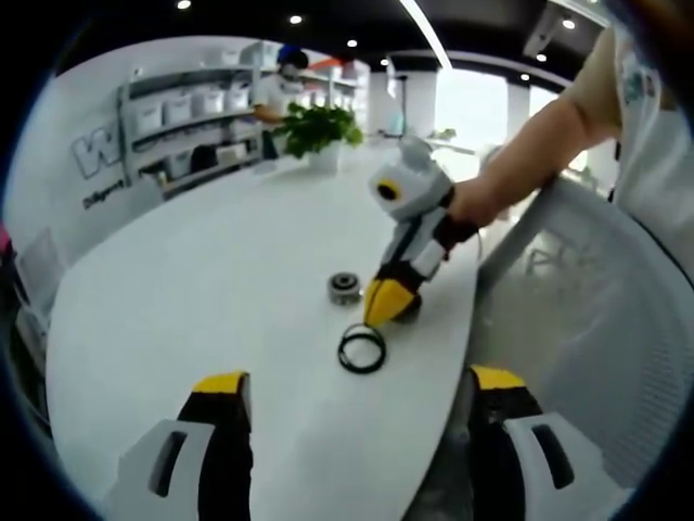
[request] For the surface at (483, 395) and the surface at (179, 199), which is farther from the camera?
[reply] The surface at (179, 199)
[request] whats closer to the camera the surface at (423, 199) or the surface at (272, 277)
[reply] The surface at (423, 199)
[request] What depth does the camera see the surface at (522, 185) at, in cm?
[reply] About 20.8 centimetres
